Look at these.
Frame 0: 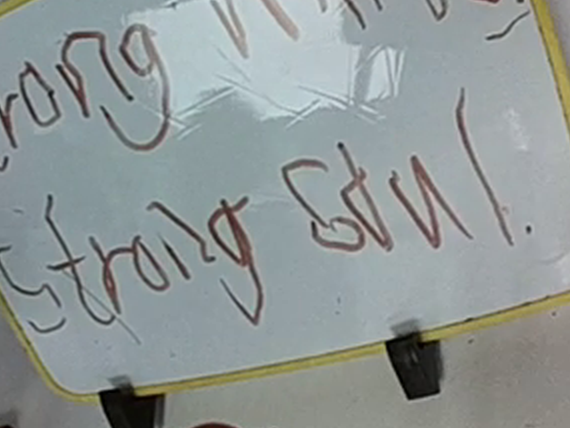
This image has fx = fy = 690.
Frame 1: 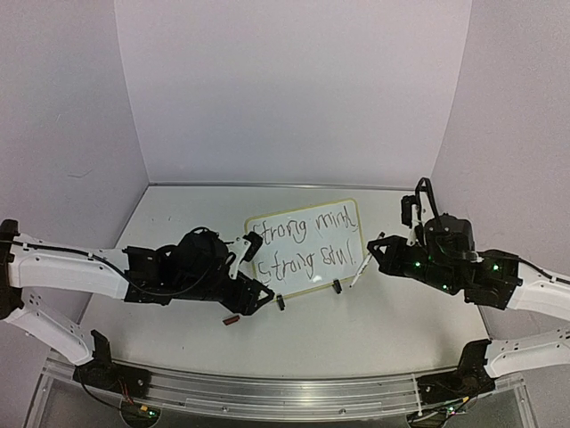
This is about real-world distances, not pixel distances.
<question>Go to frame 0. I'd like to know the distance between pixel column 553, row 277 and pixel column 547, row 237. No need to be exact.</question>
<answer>roughly 20 millimeters</answer>
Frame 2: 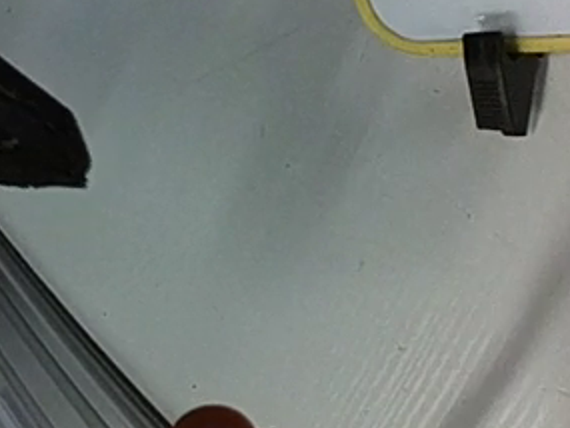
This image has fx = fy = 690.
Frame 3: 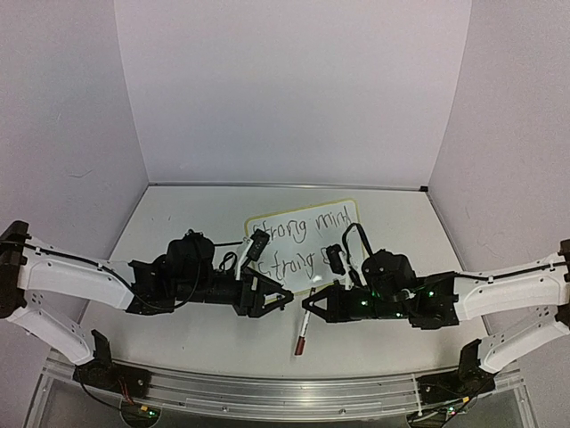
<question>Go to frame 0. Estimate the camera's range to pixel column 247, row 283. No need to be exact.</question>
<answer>roughly 311 millimeters</answer>
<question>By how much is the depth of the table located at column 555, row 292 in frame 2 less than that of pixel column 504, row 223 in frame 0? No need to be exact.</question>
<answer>64 millimeters</answer>
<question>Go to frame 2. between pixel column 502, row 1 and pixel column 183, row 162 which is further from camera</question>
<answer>pixel column 183, row 162</answer>
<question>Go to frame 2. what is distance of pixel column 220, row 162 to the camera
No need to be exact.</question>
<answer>roughly 311 millimeters</answer>
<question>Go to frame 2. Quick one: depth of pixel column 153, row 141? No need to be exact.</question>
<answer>roughly 342 millimeters</answer>
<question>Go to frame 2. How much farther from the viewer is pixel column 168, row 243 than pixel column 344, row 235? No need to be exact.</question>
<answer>roughly 58 millimeters</answer>
